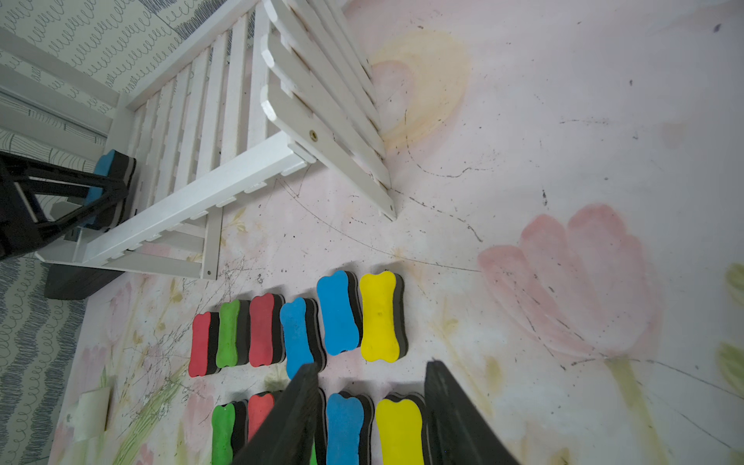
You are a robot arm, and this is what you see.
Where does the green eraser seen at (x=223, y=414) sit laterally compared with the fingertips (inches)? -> Close to 6.4 in left.
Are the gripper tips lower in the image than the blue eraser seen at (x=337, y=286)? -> Yep.
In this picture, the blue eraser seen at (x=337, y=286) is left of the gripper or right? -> left
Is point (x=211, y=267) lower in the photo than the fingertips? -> Nope.
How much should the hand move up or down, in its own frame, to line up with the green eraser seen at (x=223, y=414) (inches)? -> In the gripper's own frame, the vertical correction needed to align with the green eraser seen at (x=223, y=414) is 8.4 in down.
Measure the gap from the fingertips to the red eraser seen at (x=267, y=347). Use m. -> Around 0.230 m to the red eraser seen at (x=267, y=347).
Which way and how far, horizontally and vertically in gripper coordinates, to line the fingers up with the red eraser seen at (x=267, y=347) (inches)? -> The sideways and vertical offset from the gripper's axis to the red eraser seen at (x=267, y=347) is 4.4 in left and 5.8 in down.
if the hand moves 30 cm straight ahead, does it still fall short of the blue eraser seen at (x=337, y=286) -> nope
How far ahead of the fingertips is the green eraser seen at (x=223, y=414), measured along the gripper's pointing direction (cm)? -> About 10.8 cm.
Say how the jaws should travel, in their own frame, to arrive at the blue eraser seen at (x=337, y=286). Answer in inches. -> The fingertips will meet the blue eraser seen at (x=337, y=286) after a gripper-frame move of 1.3 in left, 3.1 in down and 5.7 in forward.
